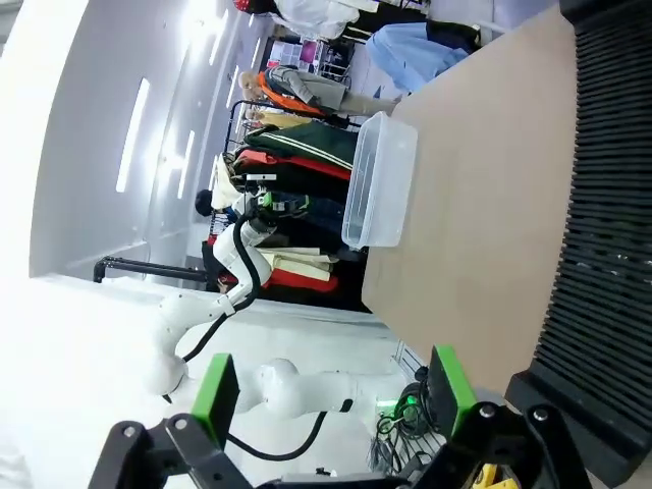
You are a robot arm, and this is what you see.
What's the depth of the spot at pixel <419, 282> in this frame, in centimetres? Approximately 73.4 centimetres.
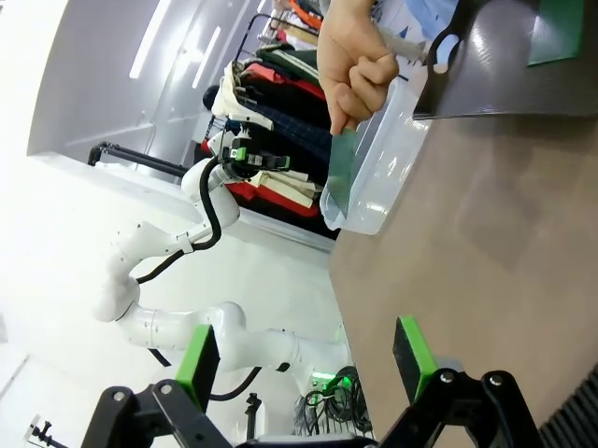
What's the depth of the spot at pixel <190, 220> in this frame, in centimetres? Approximately 187.1 centimetres.
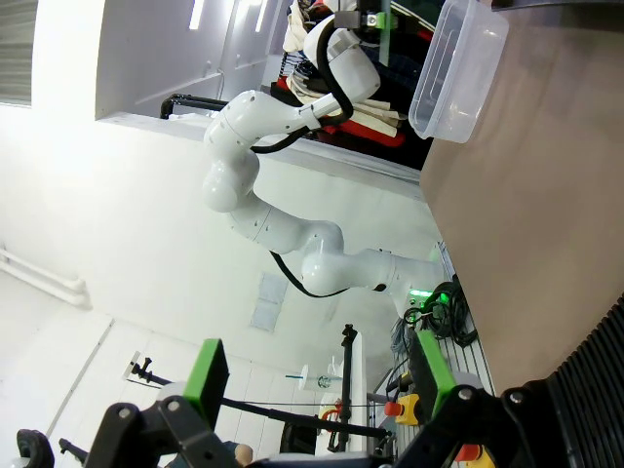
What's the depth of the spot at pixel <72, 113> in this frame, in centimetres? Approximately 183.0 centimetres.
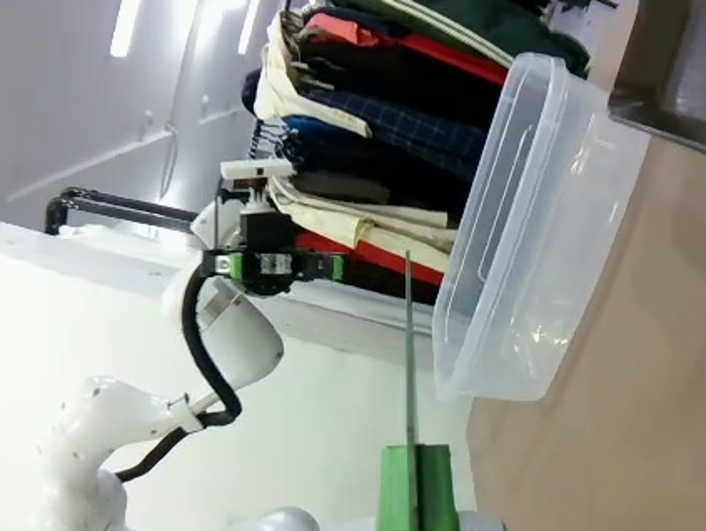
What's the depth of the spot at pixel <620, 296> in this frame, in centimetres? Approximately 46.2 centimetres.
